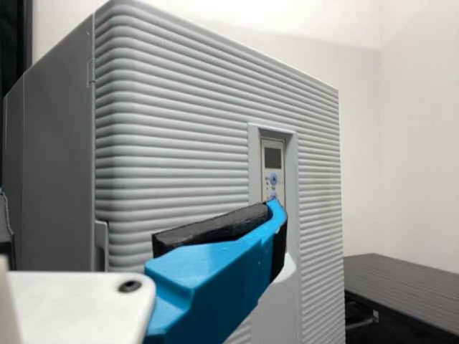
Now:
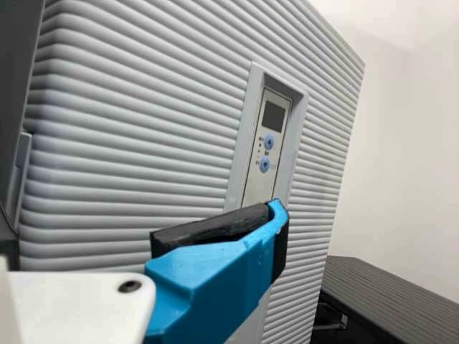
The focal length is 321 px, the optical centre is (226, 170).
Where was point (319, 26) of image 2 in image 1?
[293, 77]
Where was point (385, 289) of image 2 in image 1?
[403, 278]
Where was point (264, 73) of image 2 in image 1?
[258, 128]
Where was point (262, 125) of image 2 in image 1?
[265, 167]
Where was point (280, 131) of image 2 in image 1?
[280, 167]
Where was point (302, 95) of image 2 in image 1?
[291, 134]
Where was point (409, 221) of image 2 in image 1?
[416, 207]
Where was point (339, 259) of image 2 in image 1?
[358, 258]
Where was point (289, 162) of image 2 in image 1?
[293, 190]
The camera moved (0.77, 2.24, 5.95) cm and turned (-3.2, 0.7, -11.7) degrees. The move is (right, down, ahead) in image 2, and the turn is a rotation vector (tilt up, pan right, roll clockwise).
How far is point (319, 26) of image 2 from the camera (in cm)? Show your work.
Same point in image 1: (293, 77)
Lens distortion: small
With the camera's turn undone = (293, 77) rotated by (3.2, -0.7, 11.7) degrees = (310, 73)
Parallax in y = 73 − 26 = 47 px
Pixels from centre = 73 − 170 = -97 px
Depth = (focal length × move down − pixels from centre × move ahead) ÷ parallax = (321 × 2.24 − (-97) × 5.95) ÷ 47 = (719.04 − (-577.15)) ÷ 47 = 1296.19 ÷ 47 = 27.6 cm
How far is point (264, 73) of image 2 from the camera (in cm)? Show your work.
Same point in image 1: (258, 128)
Lens distortion: small
With the camera's turn undone = (258, 128) rotated by (3.2, -0.7, 11.7) degrees = (264, 117)
Parallax in y = 117 − 73 = 44 px
Pixels from centre = 117 − 170 = -53 px
Depth = (focal length × move down − pixels from centre × move ahead) ÷ parallax = (321 × 2.24 − (-53) × 5.95) ÷ 44 = (719.04 − (-315.35)) ÷ 44 = 1034.39 ÷ 44 = 23.5 cm
